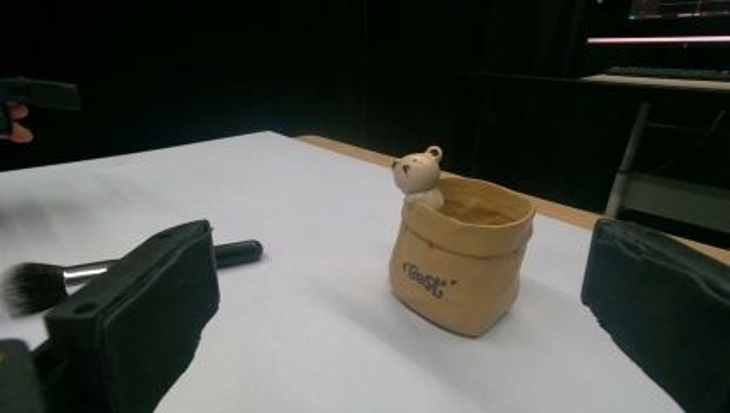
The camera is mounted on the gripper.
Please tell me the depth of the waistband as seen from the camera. I can't spot any waistband.
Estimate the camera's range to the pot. approx. 8.1 inches
